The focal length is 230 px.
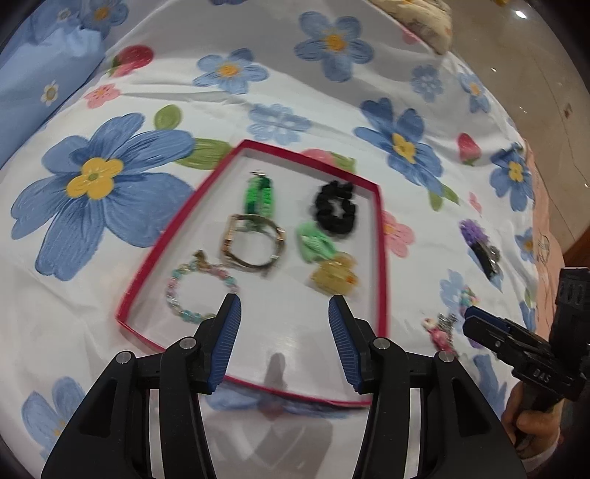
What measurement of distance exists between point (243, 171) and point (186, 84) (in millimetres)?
244

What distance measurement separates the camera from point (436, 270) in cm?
28.3

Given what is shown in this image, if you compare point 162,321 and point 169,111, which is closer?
point 162,321

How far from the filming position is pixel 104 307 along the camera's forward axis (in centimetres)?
14.2

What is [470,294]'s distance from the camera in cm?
27.9

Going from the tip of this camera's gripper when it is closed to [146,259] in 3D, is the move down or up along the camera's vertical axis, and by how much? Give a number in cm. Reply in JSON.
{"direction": "up", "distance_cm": 2.1}

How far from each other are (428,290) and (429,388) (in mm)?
245

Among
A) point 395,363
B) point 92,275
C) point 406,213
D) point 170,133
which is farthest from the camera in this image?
point 406,213

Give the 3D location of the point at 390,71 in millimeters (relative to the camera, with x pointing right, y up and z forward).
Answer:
(250, 405, 381)

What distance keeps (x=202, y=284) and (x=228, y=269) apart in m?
0.029

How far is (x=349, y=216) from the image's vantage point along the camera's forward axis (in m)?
0.272

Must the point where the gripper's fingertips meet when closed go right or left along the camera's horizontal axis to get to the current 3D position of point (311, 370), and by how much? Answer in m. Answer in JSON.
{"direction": "right", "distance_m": 0.023}

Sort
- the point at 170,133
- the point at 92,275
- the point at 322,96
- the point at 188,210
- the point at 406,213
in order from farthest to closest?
the point at 322,96, the point at 406,213, the point at 170,133, the point at 188,210, the point at 92,275

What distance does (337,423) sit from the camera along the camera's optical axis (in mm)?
133

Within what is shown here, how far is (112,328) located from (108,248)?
7.7cm

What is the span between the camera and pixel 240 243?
228 mm

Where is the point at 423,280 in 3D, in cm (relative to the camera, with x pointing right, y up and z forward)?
(18.8, -5.2, 26.4)

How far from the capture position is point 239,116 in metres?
0.348

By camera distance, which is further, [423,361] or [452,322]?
[452,322]

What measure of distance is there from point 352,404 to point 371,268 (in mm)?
156

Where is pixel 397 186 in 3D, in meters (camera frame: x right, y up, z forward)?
(0.202, 0.099, 0.364)

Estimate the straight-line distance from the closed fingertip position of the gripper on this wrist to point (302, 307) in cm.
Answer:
7.9

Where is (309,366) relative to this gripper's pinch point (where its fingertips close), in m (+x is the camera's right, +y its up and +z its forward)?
(0.021, -0.069, 0.041)

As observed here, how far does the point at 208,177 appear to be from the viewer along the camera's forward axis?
0.784 feet

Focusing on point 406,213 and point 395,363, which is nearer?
point 395,363

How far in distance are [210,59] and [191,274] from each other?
43.2cm

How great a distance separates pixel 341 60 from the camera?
0.359 meters
